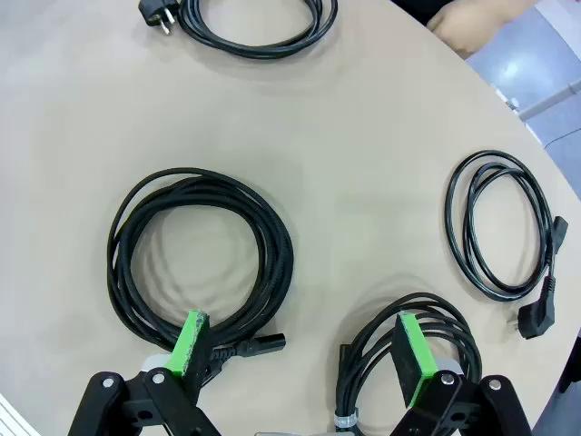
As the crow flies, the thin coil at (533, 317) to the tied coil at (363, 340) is 183 mm.
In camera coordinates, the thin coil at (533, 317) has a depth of 253 mm.
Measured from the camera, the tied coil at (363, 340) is 238 mm away.
